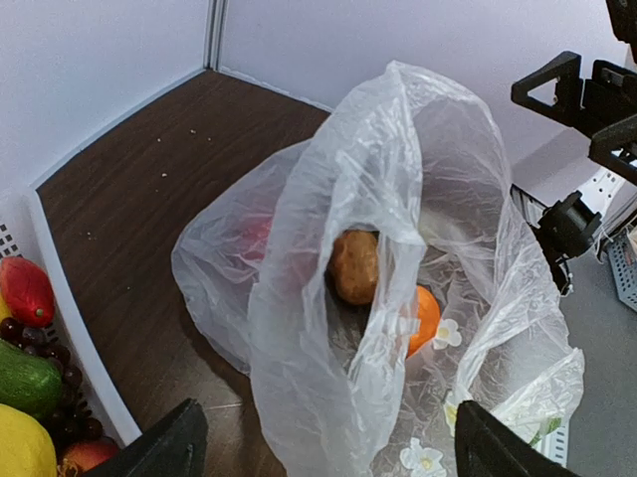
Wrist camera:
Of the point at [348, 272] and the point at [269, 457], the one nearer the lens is the point at [269, 457].
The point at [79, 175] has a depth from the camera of 38.8 cm.
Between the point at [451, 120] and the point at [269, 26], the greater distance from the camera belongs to the point at [269, 26].
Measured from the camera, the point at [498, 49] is 47.3 cm away.
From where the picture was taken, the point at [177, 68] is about 58.3 cm away.
